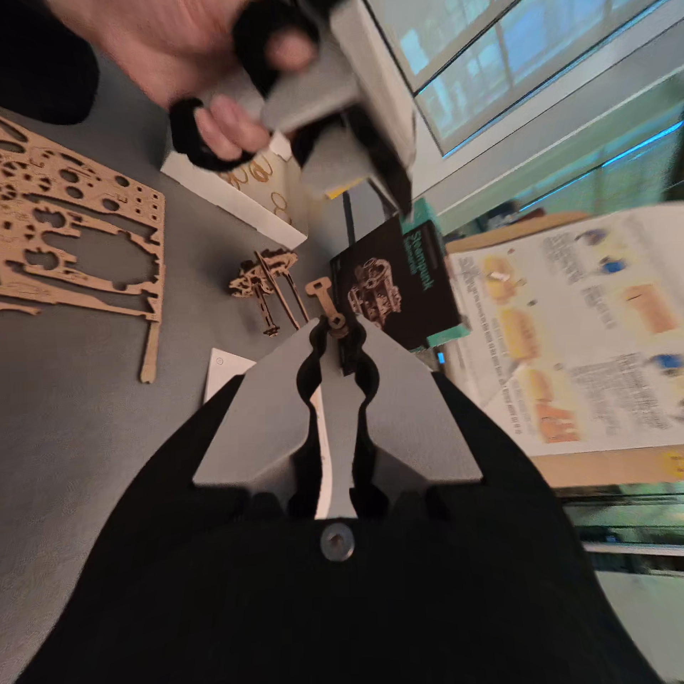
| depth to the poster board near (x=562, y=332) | 34.5 cm |
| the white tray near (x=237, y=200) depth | 31.7 cm |
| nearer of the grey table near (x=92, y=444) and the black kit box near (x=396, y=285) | The grey table |
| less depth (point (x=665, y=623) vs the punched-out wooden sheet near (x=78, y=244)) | The punched-out wooden sheet near (x=78, y=244) |
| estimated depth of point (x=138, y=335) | 21.7 cm |
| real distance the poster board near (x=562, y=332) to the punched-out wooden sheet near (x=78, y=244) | 47.9 cm |
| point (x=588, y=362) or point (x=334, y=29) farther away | Point (x=588, y=362) |
